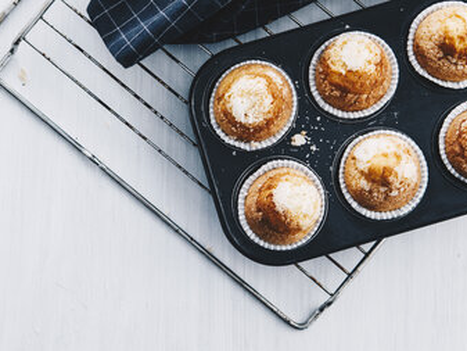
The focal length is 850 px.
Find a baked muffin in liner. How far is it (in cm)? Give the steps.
Pixel: (388, 212)
Edges: (341, 186), (427, 171)
Apparent span = sqrt((427 - 341)**2 + (186 - 171)**2) = 87 px
Real span ~ 6.8 cm
Depth = focal length * real span / apparent span = 850 * 6.8 / 87 = 66.4 cm
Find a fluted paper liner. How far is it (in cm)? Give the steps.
Pixel: (262, 172)
Edges: (262, 246), (298, 163)
Apparent span = sqrt((298 - 262)**2 + (246 - 163)**2) = 90 px
Real span ~ 7.1 cm
Depth = focal length * real span / apparent span = 850 * 7.1 / 90 = 67.1 cm
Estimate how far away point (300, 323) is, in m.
0.733
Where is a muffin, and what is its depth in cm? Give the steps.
Pixel: (254, 104)
Edges: (223, 138), (283, 72)
Apparent span = sqrt((283 - 223)**2 + (138 - 72)**2) = 89 px
Real span ~ 6.8 cm
Depth = focal length * real span / apparent span = 850 * 6.8 / 89 = 64.9 cm
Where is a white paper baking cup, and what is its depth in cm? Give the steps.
Pixel: (269, 139)
Edges: (230, 144), (284, 71)
Apparent span = sqrt((284 - 230)**2 + (144 - 71)**2) = 91 px
Real span ~ 7.1 cm
Depth = focal length * real span / apparent span = 850 * 7.1 / 91 = 66.3 cm
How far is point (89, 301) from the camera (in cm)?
74.1
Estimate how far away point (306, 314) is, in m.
0.734
